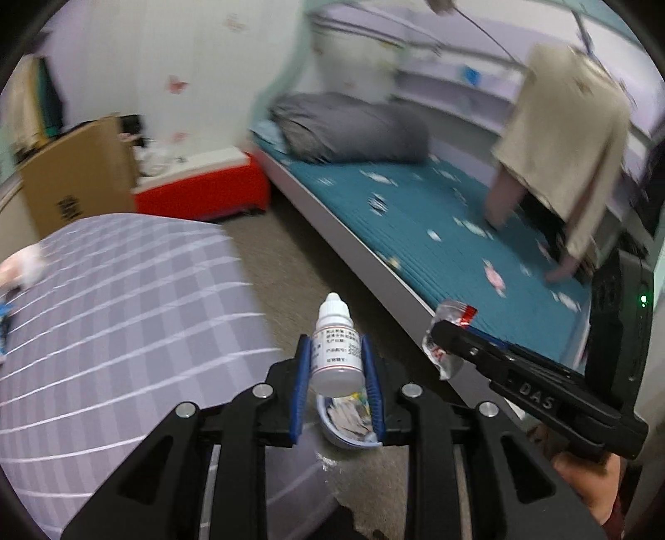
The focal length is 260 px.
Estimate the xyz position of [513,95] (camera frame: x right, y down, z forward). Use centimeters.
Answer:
(106.5, -108.9, 94.0)

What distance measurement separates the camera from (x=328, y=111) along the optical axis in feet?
3.76

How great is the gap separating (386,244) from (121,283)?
679 millimetres

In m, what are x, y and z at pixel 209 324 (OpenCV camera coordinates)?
(-0.096, 0.036, 0.178)

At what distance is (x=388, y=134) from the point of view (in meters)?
1.20

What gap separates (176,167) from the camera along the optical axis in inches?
45.71

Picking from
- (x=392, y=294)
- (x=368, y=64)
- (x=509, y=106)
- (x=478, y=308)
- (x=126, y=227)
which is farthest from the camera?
(x=368, y=64)

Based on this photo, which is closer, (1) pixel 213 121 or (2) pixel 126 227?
(2) pixel 126 227

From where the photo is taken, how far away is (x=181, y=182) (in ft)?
3.65

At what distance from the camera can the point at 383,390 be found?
0.08 metres

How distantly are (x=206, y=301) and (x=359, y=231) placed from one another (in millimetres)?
665

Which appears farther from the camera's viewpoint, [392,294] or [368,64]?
[368,64]

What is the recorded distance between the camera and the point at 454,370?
0.18 metres

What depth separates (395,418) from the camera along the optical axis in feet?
0.22

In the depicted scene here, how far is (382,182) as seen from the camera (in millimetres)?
1115

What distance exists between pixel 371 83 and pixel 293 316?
5.981 feet

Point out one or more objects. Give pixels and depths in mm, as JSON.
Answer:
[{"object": "wrapper", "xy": [440, 353], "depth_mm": 181}, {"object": "teal sheet", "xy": [415, 216], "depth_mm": 915}, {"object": "bottle", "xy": [337, 355], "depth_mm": 103}]

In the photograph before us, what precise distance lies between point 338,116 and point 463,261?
95.0 centimetres
